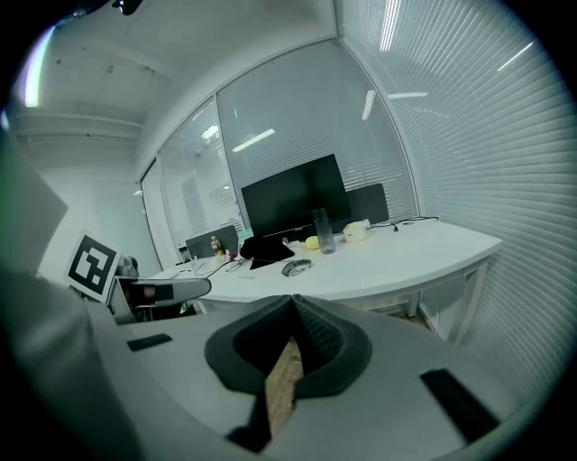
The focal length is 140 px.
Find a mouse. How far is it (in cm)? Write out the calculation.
Position in the image: (295, 266)
Edge pixels: (282, 273), (309, 260)
Apparent span = √((309 - 282)² + (273 - 260)²) = 30 px
True span ≈ 10.9 cm
Depth = focal length × true span / apparent span = 140 × 10.9 / 30 = 50.9 cm
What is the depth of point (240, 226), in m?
1.09
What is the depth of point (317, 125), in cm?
78.4
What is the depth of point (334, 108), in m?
0.72
